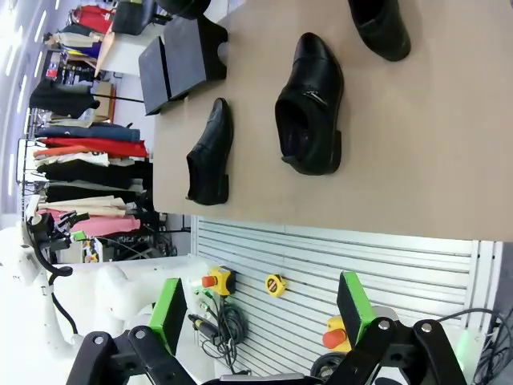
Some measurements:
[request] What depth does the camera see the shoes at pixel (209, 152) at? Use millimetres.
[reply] 677 mm
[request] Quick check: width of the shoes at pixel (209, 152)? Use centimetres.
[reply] 9.6 cm
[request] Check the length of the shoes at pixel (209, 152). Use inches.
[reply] 10.3 in
